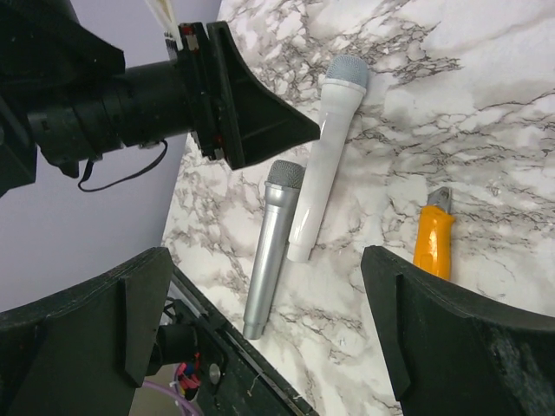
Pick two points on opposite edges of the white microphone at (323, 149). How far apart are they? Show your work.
Real span ~ 24.0 cm
Endpoints: (287, 257), (354, 57)
Apparent span = sqrt((354 - 287)**2 + (257 - 57)**2) = 211 px
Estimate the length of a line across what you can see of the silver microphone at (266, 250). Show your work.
Real span ~ 23.3 cm
Endpoints: (246, 338), (288, 162)
Apparent span = sqrt((288 - 246)**2 + (338 - 162)**2) = 181 px
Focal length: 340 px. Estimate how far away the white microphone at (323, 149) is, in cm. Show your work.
Distance from the camera = focal length * real span / apparent span = 340 * 24.0 / 211 = 38.7 cm
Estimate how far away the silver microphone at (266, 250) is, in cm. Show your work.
Distance from the camera = focal length * real span / apparent span = 340 * 23.3 / 181 = 43.8 cm
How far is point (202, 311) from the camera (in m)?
0.584
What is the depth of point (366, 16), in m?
0.395
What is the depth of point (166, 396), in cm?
62.5
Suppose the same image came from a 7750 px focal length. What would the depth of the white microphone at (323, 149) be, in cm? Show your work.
Distance from the camera = focal length * real span / apparent span = 7750 * 24.0 / 211 = 881.5 cm
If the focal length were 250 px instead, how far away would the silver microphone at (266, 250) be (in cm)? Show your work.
Distance from the camera = focal length * real span / apparent span = 250 * 23.3 / 181 = 32.2 cm
